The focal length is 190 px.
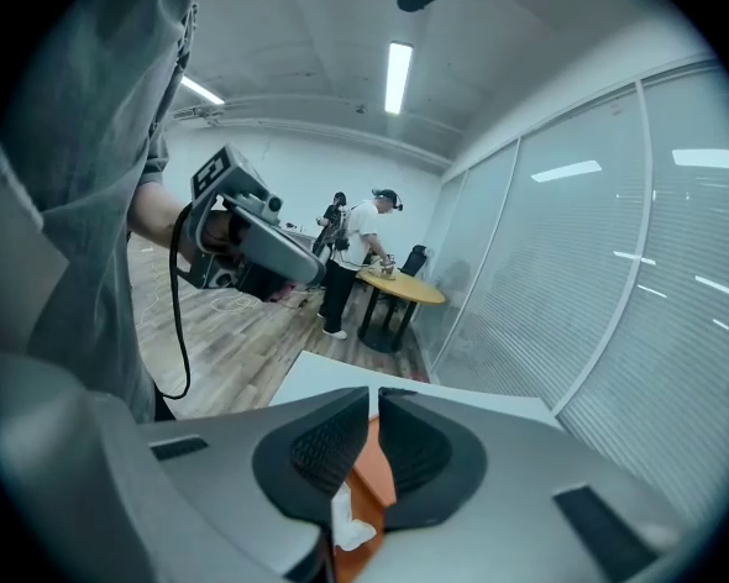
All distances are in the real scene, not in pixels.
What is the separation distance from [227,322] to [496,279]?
2.42 meters

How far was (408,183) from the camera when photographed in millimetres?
3212

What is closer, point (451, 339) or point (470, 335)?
point (470, 335)

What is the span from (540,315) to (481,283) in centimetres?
63.5

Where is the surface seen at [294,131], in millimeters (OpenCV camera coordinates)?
(-1471, -3302, 3049)

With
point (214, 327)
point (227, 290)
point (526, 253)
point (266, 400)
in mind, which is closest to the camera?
point (526, 253)

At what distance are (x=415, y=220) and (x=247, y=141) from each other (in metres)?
4.13

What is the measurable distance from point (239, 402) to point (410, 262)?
2.99m

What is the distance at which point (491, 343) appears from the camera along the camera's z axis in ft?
3.42

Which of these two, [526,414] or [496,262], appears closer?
[526,414]

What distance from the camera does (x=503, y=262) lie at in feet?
3.66

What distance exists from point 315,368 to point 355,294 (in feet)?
9.50

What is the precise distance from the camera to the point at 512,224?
1082 mm

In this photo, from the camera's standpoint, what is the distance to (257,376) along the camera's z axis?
1234 millimetres

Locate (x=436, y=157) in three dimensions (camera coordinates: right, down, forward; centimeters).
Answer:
(120.4, -228.4, 263.7)

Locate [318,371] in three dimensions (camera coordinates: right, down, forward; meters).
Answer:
(-0.135, 0.230, 0.507)

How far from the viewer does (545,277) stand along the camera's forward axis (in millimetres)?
739

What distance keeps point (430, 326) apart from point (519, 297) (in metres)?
1.25

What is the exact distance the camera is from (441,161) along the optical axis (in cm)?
265.0

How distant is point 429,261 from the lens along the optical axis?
281.6 centimetres

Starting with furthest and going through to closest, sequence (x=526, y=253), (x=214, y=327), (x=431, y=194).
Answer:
(x=431, y=194)
(x=214, y=327)
(x=526, y=253)

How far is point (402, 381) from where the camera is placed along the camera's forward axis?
0.56 meters

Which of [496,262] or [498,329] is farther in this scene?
[496,262]
